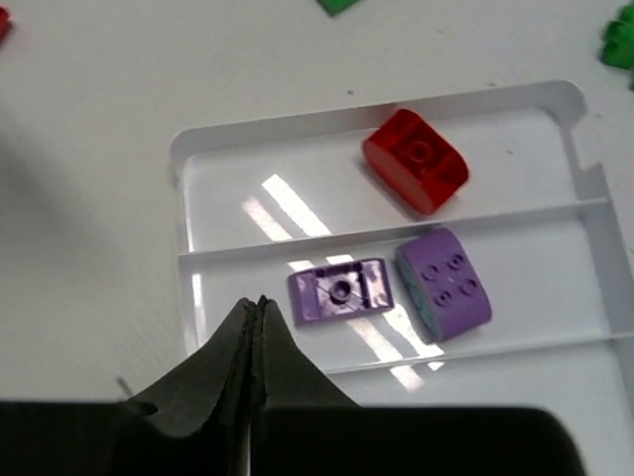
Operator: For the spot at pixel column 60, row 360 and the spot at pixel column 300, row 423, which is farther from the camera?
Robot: the spot at pixel column 60, row 360
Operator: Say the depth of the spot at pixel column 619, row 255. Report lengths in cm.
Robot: roughly 32.5 centimetres
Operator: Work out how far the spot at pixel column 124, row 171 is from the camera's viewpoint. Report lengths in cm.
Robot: roughly 36.8 centimetres
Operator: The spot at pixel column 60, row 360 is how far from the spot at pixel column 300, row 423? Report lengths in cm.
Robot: roughly 35.4 centimetres
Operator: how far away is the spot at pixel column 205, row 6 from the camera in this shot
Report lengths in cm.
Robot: roughly 39.8 centimetres
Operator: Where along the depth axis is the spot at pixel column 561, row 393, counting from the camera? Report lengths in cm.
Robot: roughly 33.4 centimetres
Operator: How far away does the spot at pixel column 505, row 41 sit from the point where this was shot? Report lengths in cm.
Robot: roughly 39.4 centimetres
